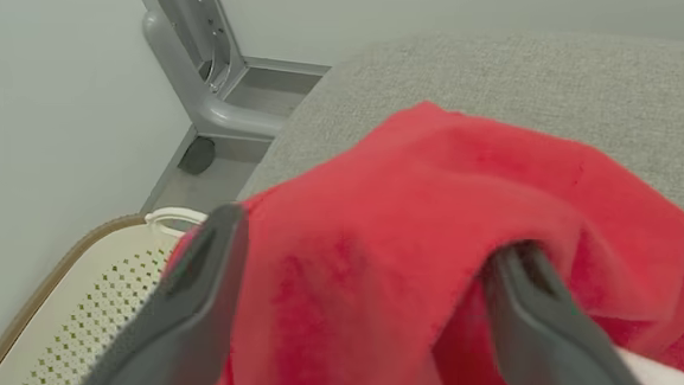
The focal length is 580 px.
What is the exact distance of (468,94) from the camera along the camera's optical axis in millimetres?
341

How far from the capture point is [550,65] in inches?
13.70

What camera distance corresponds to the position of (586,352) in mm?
74

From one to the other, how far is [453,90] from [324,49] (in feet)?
1.63

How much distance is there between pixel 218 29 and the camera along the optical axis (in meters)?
0.85

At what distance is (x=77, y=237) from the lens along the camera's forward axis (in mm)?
619

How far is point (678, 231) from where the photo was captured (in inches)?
5.61

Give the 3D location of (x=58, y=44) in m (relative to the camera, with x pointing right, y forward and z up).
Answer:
(-0.278, 0.565, 0.146)

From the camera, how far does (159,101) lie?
2.376ft

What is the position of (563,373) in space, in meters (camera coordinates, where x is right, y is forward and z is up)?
(0.028, 0.074, -0.023)

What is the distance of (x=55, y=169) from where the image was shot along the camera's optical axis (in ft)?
1.90

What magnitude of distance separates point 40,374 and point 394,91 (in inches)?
17.43

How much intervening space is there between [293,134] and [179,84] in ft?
1.40

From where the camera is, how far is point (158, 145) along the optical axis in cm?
73.4

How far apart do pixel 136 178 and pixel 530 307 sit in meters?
0.68

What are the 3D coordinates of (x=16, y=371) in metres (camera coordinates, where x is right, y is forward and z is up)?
(-0.304, 0.534, -0.167)

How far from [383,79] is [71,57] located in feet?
1.20
